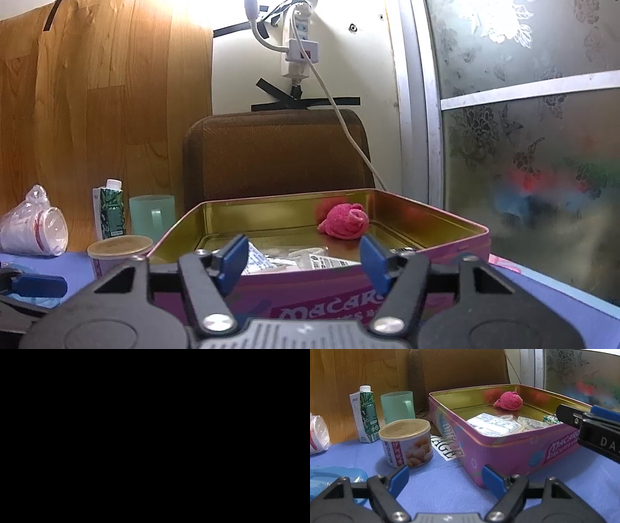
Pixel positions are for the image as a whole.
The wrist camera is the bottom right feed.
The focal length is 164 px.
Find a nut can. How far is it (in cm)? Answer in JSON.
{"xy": [406, 442], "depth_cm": 21.5}
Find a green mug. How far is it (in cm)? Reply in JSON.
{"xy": [397, 406], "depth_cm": 32.9}
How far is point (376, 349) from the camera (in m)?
0.370
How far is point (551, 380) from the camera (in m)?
0.508
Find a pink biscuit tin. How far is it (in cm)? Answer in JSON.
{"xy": [505, 452], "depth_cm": 16.1}
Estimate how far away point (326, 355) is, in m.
0.314
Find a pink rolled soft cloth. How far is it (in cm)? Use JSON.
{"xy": [509, 401], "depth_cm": 41.6}
